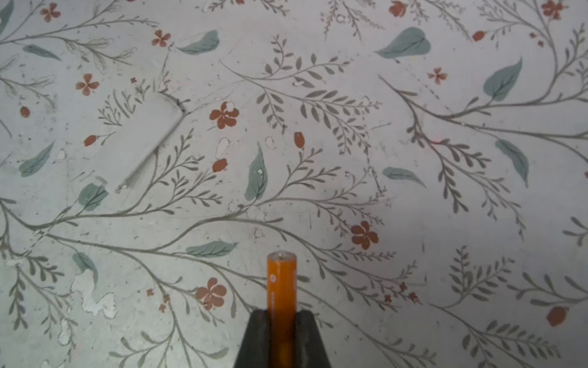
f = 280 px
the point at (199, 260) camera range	155 mm
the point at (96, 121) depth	168 mm
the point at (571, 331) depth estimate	150 mm
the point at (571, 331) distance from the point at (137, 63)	282 mm
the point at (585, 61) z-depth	173 mm
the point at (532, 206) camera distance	160 mm
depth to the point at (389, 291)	153 mm
